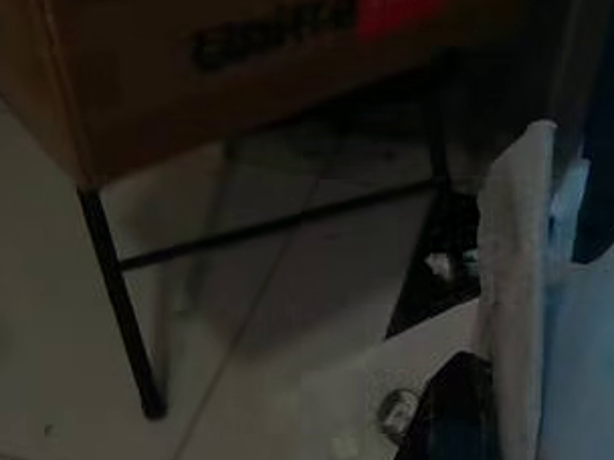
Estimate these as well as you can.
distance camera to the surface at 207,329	39.5 inches
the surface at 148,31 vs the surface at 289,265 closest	The surface at 148,31
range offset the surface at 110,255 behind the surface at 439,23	6.5 inches
